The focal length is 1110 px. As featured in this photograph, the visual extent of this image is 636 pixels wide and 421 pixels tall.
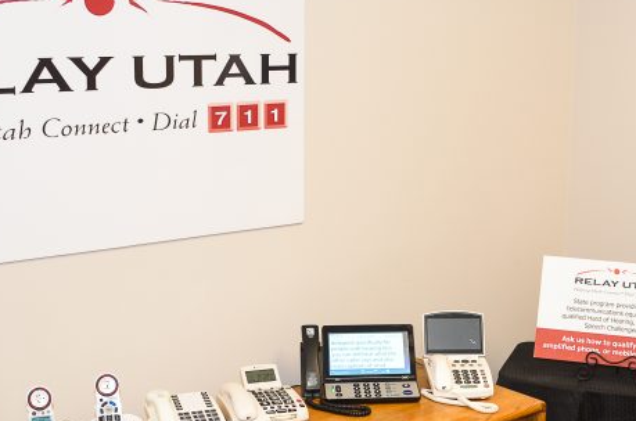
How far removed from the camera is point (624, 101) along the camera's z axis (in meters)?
3.69

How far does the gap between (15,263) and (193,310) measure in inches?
20.4

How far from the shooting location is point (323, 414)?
302 cm

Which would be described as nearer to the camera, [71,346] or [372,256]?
[71,346]

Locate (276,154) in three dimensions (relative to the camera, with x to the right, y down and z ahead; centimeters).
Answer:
(-11, -16, 315)

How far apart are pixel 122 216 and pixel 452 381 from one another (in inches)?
40.0

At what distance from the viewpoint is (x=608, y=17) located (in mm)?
3712

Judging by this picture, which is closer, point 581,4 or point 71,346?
point 71,346

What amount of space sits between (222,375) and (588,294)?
1.14 metres

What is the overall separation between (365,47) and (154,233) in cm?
85

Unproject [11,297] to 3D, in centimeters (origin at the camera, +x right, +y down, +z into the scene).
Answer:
(-73, 21, 278)

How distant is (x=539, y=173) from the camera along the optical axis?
384cm

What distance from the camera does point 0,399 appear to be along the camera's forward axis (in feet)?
9.19

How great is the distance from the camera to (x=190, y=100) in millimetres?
2974

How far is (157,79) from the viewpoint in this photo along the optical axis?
2912 millimetres

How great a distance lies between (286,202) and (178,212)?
1.11ft

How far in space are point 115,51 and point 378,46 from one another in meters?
0.84

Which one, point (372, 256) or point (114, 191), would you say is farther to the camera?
point (372, 256)

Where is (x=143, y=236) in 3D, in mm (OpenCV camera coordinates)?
(-450, 68, 2958)

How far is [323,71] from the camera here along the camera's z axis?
3.22 metres

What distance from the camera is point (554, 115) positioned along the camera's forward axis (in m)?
3.84
